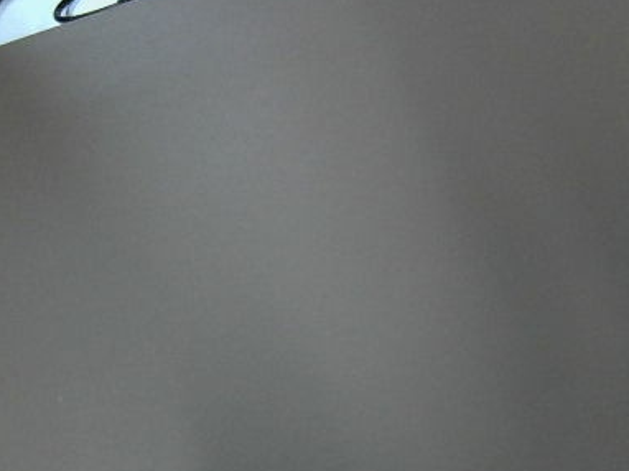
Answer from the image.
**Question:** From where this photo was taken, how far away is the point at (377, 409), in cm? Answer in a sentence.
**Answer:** The point at (377, 409) sits 23.2cm from the camera.

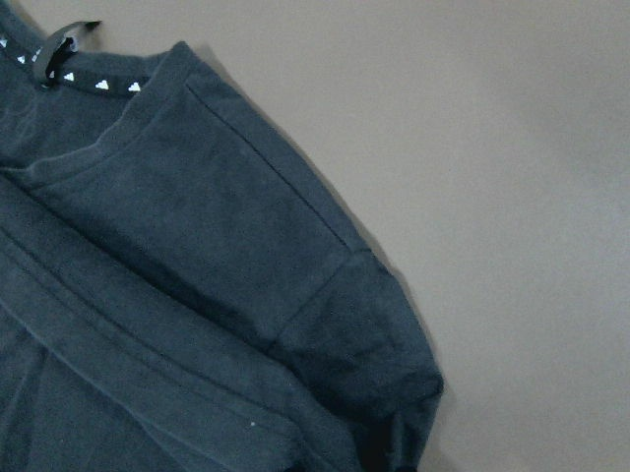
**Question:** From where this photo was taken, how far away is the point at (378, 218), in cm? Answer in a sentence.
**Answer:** The point at (378, 218) sits 19.3cm from the camera.

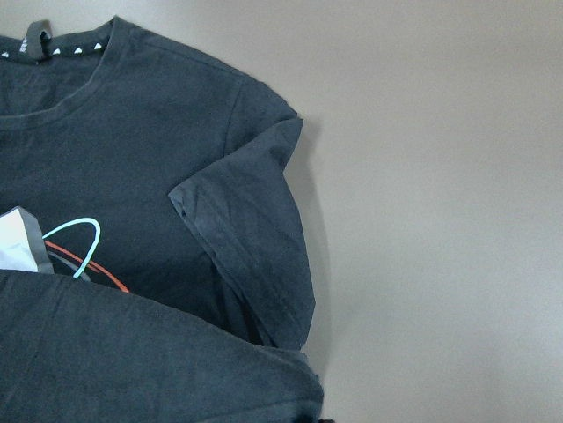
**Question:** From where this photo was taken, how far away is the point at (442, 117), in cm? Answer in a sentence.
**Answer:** The point at (442, 117) sits 40.4cm from the camera.

